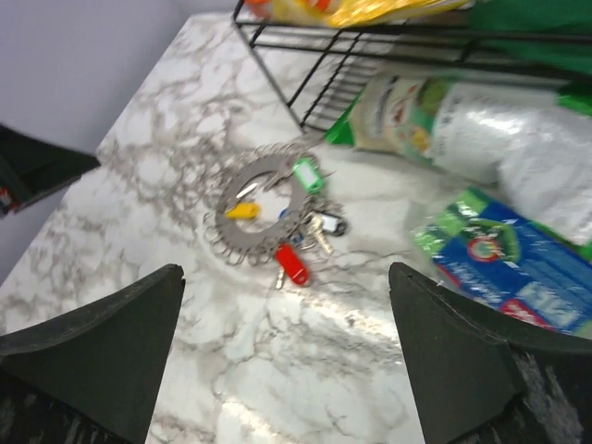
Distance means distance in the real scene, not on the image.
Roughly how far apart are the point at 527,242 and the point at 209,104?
0.510m

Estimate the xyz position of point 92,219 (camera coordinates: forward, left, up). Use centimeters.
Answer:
(60.2, 34.5, 0.7)

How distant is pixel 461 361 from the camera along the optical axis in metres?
0.083

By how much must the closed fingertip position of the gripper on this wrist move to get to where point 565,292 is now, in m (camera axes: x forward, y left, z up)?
(0.069, -0.168, -0.022)

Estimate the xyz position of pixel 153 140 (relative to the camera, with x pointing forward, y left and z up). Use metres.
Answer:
(0.626, 0.252, 0.145)

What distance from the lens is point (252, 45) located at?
1.197 feet

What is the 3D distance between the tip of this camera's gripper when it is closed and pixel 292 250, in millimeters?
236

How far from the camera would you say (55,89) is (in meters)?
0.651

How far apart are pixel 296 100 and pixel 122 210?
1.060ft

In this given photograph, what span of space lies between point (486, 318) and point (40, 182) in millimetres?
385

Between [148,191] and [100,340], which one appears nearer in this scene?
[100,340]

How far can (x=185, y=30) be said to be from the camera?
75.2cm

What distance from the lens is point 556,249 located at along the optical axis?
0.232 m

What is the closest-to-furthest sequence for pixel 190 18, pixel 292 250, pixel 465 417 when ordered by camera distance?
pixel 465 417 < pixel 292 250 < pixel 190 18

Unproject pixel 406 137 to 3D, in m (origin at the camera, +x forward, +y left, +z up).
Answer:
(0.318, -0.095, 0.076)

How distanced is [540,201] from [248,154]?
0.358 meters

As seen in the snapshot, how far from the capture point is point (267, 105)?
0.532 metres

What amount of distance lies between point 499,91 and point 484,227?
0.317 feet

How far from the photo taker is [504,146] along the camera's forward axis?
249 mm

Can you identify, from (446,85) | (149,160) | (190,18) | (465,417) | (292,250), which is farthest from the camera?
(190,18)

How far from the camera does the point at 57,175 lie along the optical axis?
0.347 m

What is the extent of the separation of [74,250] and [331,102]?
46.9 centimetres

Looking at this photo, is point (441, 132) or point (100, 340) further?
point (441, 132)

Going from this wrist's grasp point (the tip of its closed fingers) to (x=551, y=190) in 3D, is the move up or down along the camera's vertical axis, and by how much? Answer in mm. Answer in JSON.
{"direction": "up", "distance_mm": 43}

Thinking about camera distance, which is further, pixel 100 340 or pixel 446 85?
pixel 446 85

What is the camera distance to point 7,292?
618mm

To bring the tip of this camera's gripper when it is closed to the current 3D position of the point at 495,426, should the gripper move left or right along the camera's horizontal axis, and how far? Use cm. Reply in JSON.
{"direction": "right", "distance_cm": 4.5}
